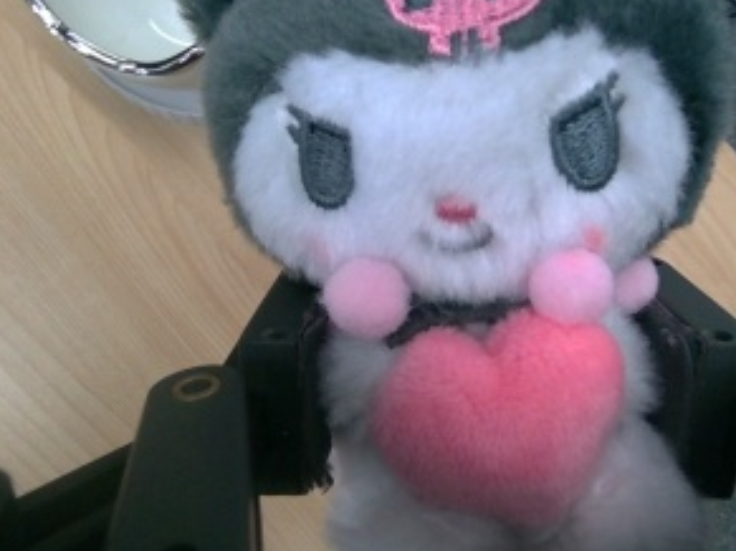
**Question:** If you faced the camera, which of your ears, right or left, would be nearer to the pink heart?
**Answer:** Left.

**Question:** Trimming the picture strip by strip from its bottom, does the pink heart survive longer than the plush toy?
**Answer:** No.

